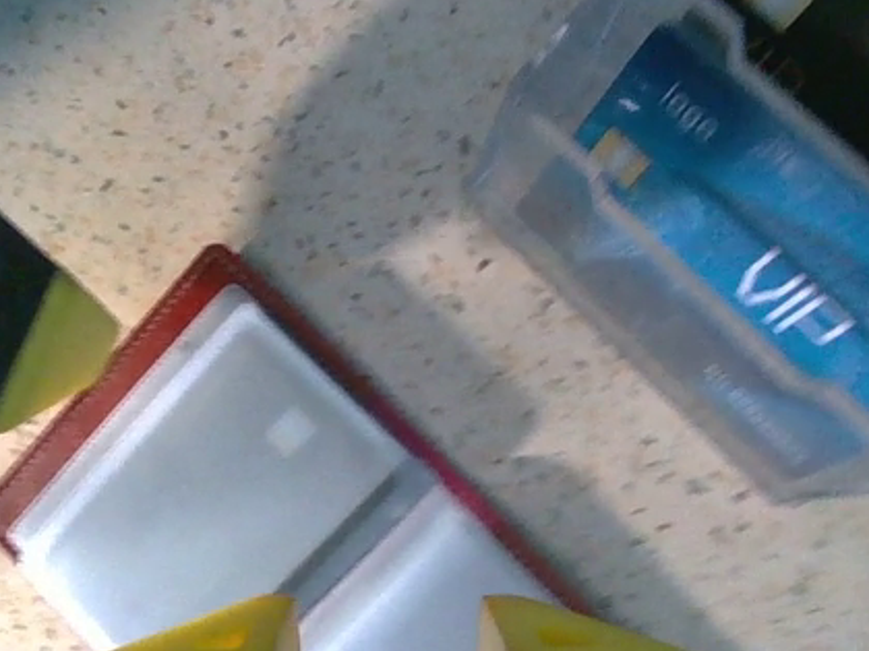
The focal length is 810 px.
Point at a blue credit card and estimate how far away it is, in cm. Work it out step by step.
Pixel: (824, 271)
Endpoints: (741, 314), (859, 180)
Apparent size = sqrt((859 - 741)**2 + (314 - 180)**2) = 179 px
Actual size ~ 3.4 cm
Distance = focal length * actual size / apparent size = 810 * 3.4 / 179 = 15.4 cm
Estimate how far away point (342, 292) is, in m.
0.205
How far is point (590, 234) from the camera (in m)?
0.182
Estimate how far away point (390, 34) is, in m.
0.202
